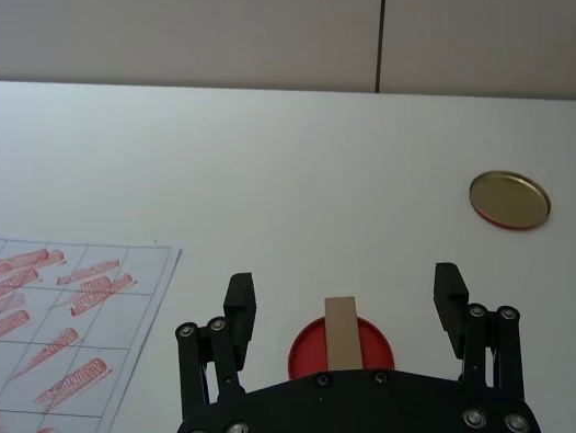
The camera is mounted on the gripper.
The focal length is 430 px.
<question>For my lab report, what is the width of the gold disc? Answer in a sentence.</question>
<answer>The real width of the gold disc is roughly 6.3 centimetres.</answer>
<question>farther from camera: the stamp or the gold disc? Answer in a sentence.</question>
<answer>Looking at the stamp and the gold disc, the one further back is the gold disc.</answer>
